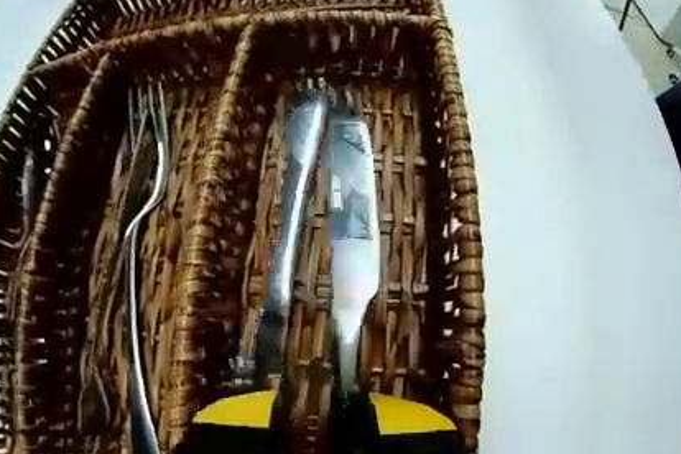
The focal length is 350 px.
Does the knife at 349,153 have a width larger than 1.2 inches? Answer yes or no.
No.
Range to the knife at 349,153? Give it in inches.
6.0 inches.
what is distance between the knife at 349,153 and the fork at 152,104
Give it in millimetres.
112 millimetres.
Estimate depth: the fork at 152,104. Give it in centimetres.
16.4 centimetres.
